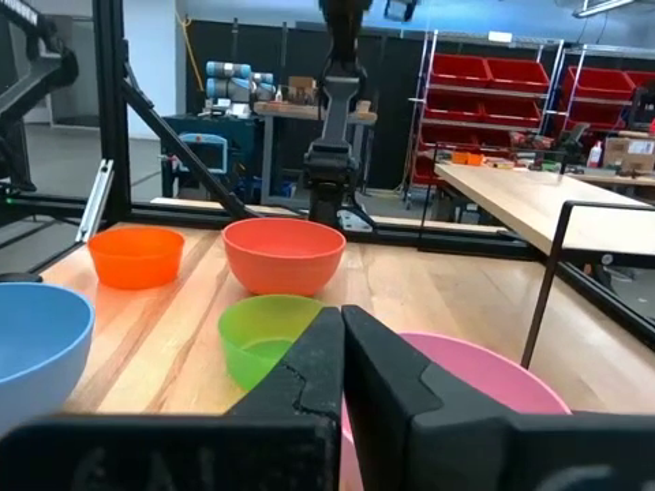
In camera coordinates, the spot at pixel (246, 156) has a depth of 267.5 cm.
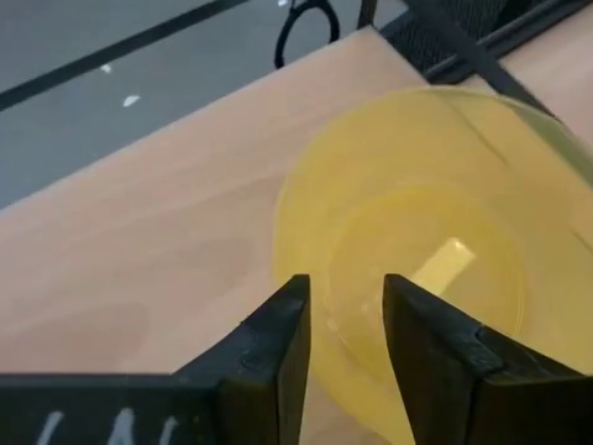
In camera coordinates, the spot at pixel (208, 339) has a depth of 14.0 cm.
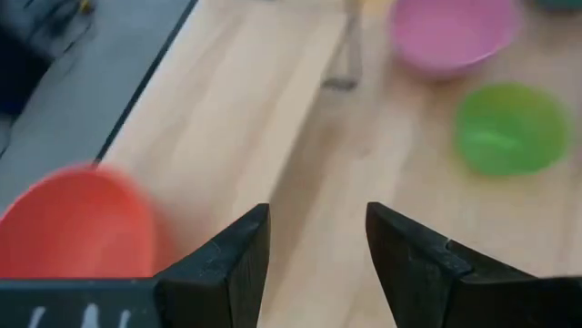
In camera coordinates, the spot at pixel (184, 33) has a depth of 35.3 cm.
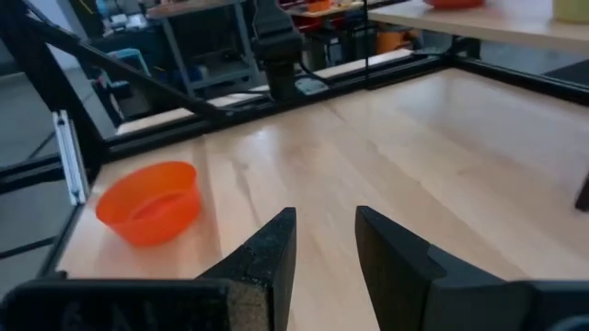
In camera coordinates, the spot at pixel (276, 172) has a depth of 40.5 cm.
